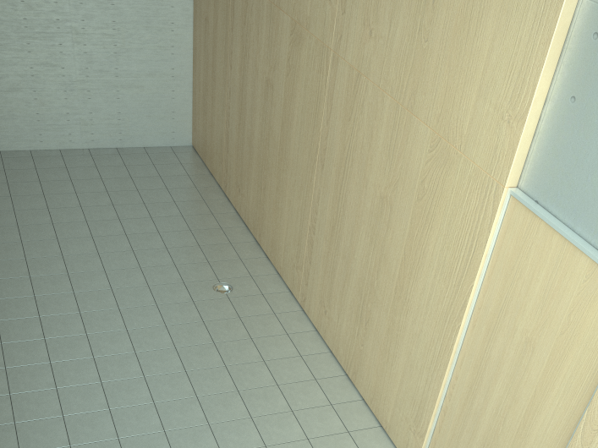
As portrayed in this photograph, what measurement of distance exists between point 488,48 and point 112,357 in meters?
3.36

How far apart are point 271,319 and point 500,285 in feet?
9.09

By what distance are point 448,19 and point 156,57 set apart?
530cm

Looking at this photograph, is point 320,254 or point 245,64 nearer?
point 320,254

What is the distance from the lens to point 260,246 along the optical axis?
7.52 meters

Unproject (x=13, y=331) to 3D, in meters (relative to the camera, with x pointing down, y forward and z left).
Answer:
(0.82, 5.76, 2.26)

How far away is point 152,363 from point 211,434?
926mm

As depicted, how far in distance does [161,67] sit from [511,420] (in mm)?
6516

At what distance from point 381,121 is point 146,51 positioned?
4627mm

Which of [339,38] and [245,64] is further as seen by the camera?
[245,64]

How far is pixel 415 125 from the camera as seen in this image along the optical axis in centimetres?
470

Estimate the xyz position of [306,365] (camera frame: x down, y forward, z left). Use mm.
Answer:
(1092, 5793, -62)

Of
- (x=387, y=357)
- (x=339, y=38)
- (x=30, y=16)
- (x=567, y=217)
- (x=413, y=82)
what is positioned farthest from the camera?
(x=30, y=16)

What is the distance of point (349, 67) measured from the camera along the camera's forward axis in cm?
550

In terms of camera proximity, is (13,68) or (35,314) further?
(13,68)

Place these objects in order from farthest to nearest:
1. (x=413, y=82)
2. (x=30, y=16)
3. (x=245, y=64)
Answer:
(x=30, y=16) > (x=245, y=64) > (x=413, y=82)

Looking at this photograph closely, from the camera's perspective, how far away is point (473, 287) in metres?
4.14

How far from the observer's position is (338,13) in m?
5.63

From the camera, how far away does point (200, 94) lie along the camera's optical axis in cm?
904

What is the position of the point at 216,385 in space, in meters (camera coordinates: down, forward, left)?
(1.18, 5.42, 0.63)

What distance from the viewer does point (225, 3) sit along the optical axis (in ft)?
26.1

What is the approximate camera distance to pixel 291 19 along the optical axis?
6426 mm

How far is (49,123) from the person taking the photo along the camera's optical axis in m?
8.90
